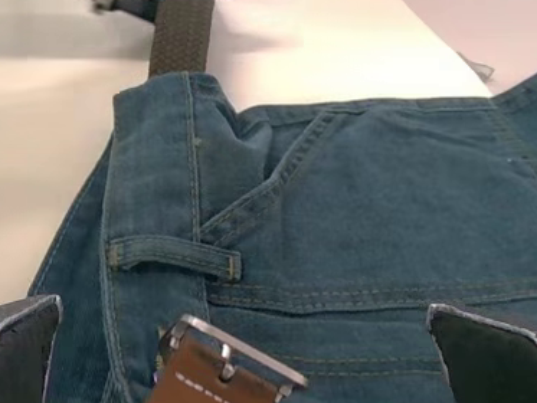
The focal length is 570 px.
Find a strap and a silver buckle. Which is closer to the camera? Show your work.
Strap: at (187, 3), depth: about 29.7 cm
Silver buckle: at (187, 323), depth: about 15.9 cm
Compare the depths: 15.9 < 29.7
Closer to the camera: silver buckle
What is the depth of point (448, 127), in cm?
32.5
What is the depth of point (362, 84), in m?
0.361
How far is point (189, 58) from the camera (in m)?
0.289
